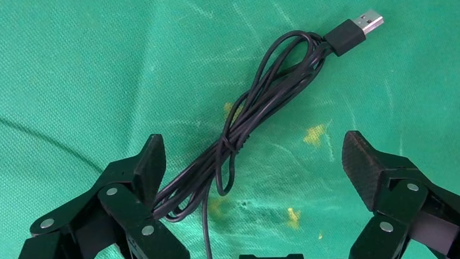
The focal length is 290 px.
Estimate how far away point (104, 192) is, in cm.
9.9
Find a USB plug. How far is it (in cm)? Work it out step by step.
Location: (356, 29)
Edges: (332, 46), (378, 14)
Apparent span = sqrt((378 - 332)**2 + (46 - 14)**2) = 56 px
Real span ~ 3.3 cm
Depth = focal length * real span / apparent span = 290 * 3.3 / 56 = 17.1 cm
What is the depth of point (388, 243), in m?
0.075
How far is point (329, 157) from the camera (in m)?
0.195
